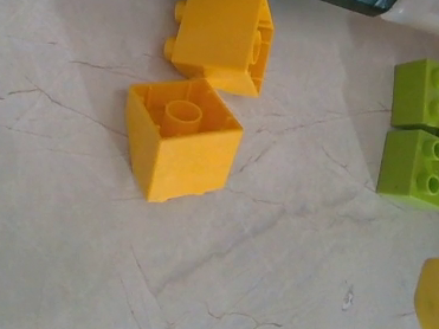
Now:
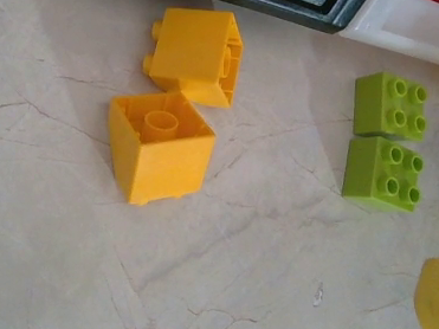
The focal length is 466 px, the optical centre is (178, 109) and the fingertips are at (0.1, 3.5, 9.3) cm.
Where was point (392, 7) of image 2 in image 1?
out of view
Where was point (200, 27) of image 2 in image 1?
[228, 8]
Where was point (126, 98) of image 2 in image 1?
[145, 86]
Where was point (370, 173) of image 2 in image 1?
[409, 169]
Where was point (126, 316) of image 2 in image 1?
[142, 319]
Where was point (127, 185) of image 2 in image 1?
[145, 181]
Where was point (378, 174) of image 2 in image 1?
[417, 171]
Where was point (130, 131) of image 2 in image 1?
[150, 123]
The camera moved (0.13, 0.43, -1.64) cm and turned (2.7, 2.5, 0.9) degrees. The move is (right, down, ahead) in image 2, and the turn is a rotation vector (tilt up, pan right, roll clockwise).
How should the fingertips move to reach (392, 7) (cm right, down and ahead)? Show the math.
Same point in image 1: out of view, so can't triangulate
Estimated depth ≈ 21.2 cm
Right of the camera = (x − centre x) × depth / focal length = (392 − 178) × 21.2 / 466 = 9.7 cm
Down from the camera = (y − centre y) × depth / focal length = (7 − 109) × 21.2 / 466 = -4.6 cm
From the fingertips = (right, down, depth) − fingertips = (9.7, -4.6, 21.2) − (0.1, 3.5, 9.3) = (9.6, -8.1, 11.9) cm
If I closed now, would that point be between the fingertips? no
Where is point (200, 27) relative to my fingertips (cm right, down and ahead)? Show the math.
Same point in image 1: (228, 8)
Lens distortion: small
Without the rotation = (228, 8) rotated by (-2.7, -2.5, -0.9) degrees = (206, 30)
Shift in x = 206 − 200 = 6 px, too small to triangulate
Estimated depth ≈ 18.7 cm
Right of the camera = (x − centre x) × depth / focal length = (200 − 178) × 18.7 / 466 = 0.9 cm
Down from the camera = (y − centre y) × depth / focal length = (27 − 109) × 18.7 / 466 = -3.3 cm
From the fingertips = (right, down, depth) − fingertips = (0.9, -3.3, 18.7) − (0.1, 3.5, 9.3) = (0.8, -6.8, 9.4) cm
If I closed now, would that point be between the fingertips? no
